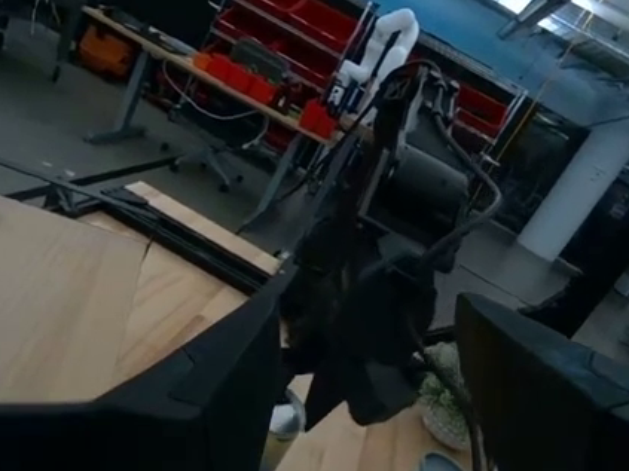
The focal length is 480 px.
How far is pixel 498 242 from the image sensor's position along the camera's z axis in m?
5.609

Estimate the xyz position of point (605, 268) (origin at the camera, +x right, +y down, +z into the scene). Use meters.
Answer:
(0.416, 0.047, 0.668)

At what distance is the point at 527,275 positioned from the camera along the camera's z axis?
514.0 centimetres

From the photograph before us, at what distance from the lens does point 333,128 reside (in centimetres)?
307.9

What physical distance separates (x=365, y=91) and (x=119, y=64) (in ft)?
9.606

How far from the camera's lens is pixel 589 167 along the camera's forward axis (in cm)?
528.6

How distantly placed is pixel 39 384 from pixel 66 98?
168.69 inches

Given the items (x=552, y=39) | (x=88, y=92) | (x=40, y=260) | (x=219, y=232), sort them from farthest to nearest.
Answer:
(x=552, y=39) → (x=88, y=92) → (x=219, y=232) → (x=40, y=260)

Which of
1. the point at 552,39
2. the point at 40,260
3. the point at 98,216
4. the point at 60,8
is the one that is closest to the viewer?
the point at 40,260

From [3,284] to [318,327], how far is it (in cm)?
23.2

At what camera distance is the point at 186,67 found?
3205 millimetres

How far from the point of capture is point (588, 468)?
6.1 cm

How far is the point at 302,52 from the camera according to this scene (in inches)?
172.04

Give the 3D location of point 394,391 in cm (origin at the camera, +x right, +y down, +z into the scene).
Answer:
(6.2, 11.9, 36.5)

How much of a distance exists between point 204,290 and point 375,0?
5015mm

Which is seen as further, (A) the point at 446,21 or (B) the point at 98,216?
(A) the point at 446,21

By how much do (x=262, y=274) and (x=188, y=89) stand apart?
305.7 centimetres

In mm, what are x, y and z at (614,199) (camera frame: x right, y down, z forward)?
(3452, -410, 5368)

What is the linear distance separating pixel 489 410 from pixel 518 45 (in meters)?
5.934

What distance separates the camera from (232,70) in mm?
3229

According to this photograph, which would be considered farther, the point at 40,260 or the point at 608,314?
the point at 608,314

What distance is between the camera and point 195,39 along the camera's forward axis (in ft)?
13.806
